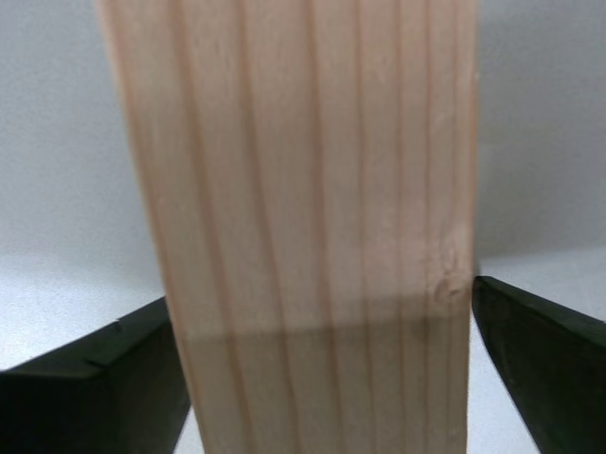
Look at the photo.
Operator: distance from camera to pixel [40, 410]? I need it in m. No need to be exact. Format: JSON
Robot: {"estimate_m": 0.05}
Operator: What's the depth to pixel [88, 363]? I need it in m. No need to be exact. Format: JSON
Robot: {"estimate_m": 0.06}
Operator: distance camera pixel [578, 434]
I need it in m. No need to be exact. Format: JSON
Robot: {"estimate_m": 0.07}
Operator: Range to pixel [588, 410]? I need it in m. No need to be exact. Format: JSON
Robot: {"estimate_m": 0.07}
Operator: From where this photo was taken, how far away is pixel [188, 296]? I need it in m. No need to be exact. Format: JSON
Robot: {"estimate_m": 0.06}
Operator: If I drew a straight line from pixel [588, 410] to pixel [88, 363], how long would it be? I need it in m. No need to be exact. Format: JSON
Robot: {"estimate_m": 0.09}
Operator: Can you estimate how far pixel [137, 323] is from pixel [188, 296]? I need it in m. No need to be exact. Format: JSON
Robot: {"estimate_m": 0.02}
